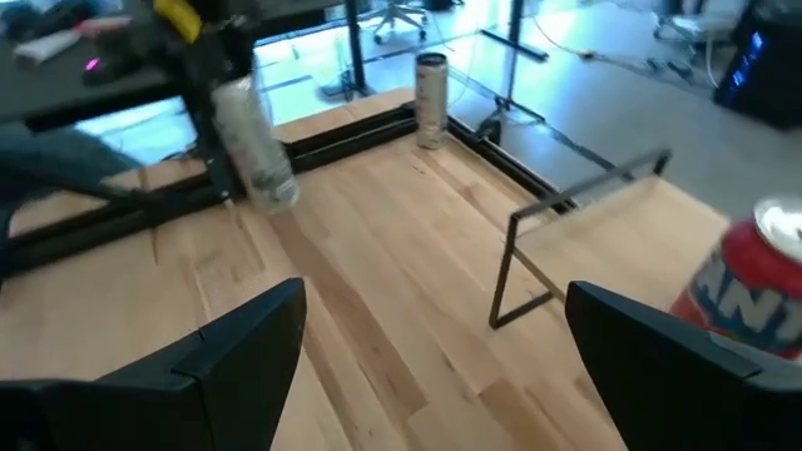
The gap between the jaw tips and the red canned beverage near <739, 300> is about 7.8 in.
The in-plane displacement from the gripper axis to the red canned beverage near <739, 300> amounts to 6.5 in right and 2.2 in down.
